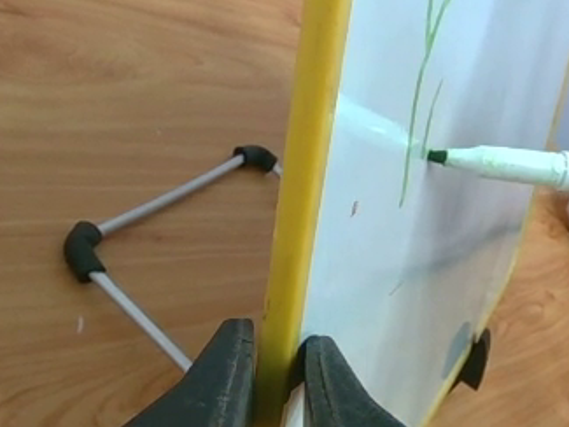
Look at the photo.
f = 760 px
Query: Which of point <407, 163> and point <53, 116> is the camera farther from? Answer in JSON.
Result: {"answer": "point <53, 116>"}
Query: So how far away from us is point <21, 209> in this picture (cm)? A rough figure will do. Answer in JSON.
Result: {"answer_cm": 28}
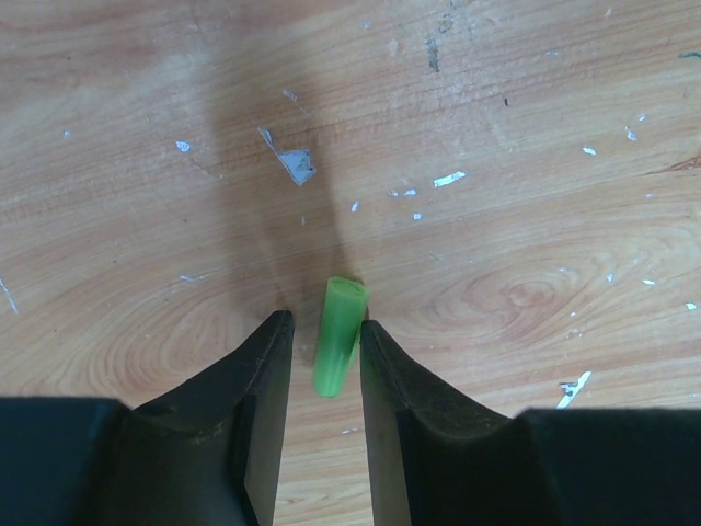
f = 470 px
Query: Which of point <485, 157> and point <257, 400> is the camera farther from? Answer in JSON.
Result: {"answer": "point <485, 157>"}
Query: So how far away from us is point <479, 56> in this picture (cm)? A rough figure will do. Answer in JSON.
Result: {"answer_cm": 11}
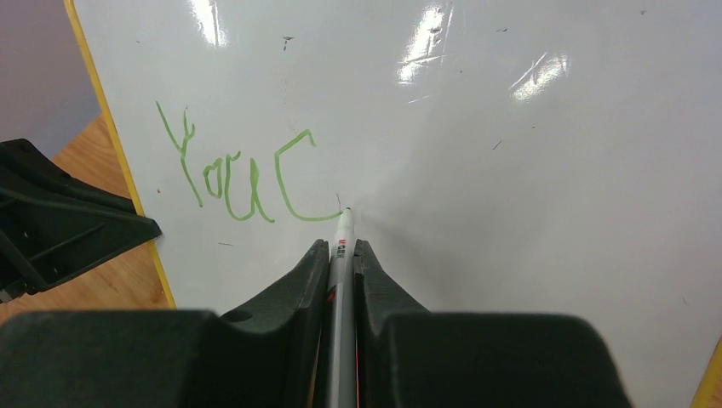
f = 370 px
Query: Which of point <323, 300> and point <138, 175> is the camera farther from? Answer in JSON.
Result: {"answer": "point <138, 175>"}
Query: So how far away from us is point <689, 19> in this picture (cm)? A rough figure will do. Answer in JSON.
Result: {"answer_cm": 13}
